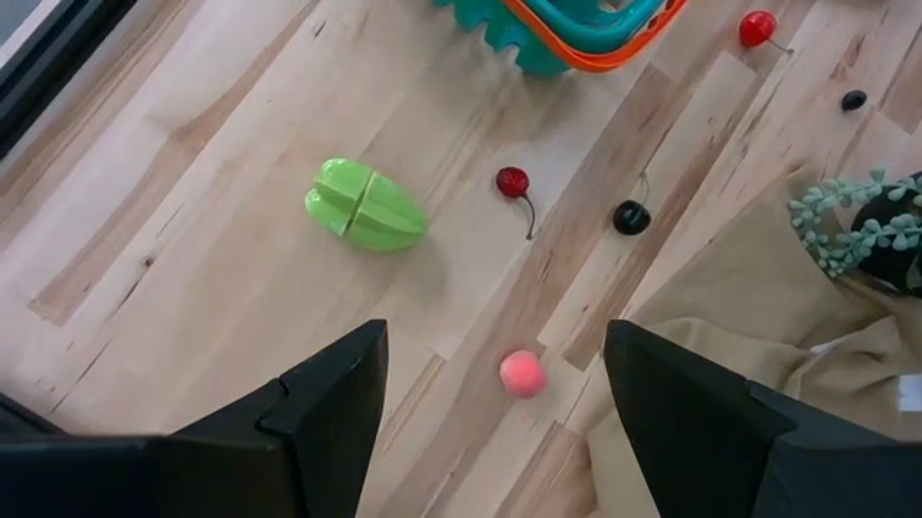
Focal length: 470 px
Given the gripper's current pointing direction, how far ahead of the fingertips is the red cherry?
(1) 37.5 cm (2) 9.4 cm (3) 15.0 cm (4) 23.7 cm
(4)
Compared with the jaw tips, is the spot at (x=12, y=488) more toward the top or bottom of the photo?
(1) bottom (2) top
(1)
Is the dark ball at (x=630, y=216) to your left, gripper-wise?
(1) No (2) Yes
(1)
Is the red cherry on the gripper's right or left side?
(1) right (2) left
(1)
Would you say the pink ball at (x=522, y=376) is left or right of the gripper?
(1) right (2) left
(1)
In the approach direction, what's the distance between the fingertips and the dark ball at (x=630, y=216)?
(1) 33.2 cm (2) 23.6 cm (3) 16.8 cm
(2)
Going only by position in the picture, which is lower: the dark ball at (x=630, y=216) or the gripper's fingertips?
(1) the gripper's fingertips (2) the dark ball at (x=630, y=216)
(1)
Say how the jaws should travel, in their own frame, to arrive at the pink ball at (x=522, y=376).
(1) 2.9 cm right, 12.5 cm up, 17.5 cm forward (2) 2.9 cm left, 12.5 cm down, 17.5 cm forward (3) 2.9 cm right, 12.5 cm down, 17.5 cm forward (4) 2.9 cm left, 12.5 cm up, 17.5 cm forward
(3)
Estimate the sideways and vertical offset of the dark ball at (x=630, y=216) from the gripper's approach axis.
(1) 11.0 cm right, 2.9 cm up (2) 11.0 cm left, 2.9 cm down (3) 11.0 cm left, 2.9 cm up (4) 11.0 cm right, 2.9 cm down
(4)
